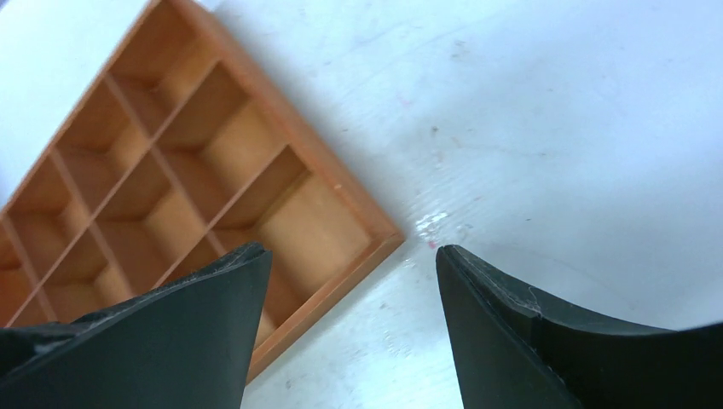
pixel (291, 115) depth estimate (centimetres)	25
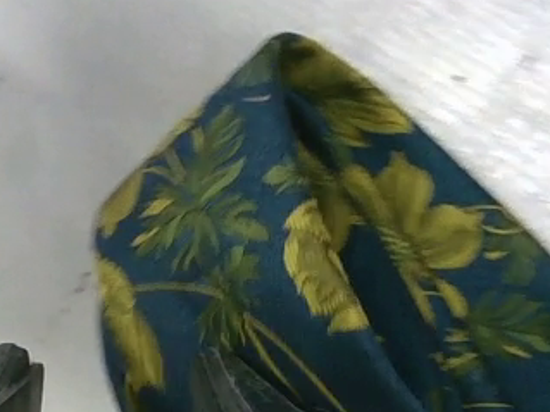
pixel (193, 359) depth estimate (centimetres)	15
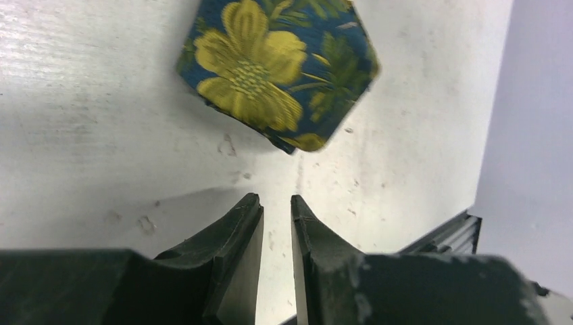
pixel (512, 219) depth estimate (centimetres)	62
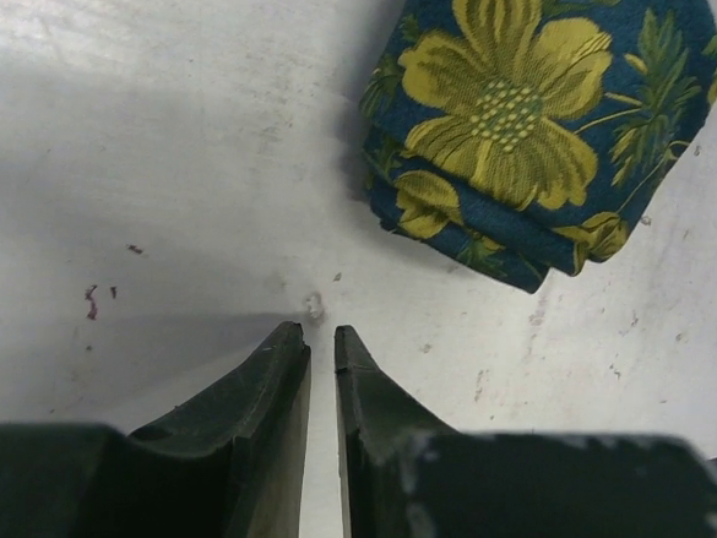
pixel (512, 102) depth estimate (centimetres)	11
